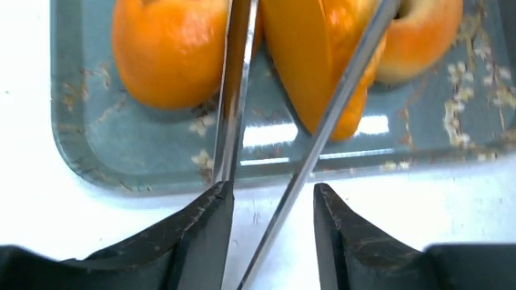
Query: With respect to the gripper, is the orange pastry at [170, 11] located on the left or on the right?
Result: Left.
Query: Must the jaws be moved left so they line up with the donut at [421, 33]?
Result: Nope.
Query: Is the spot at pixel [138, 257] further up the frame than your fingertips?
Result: Nope.
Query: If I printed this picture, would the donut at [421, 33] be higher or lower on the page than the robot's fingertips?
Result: Higher.
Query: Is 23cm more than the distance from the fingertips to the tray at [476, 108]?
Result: Yep.
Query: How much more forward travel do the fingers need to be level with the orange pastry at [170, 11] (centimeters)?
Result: 8.1cm.
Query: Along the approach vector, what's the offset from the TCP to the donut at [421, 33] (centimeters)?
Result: 10.0cm.
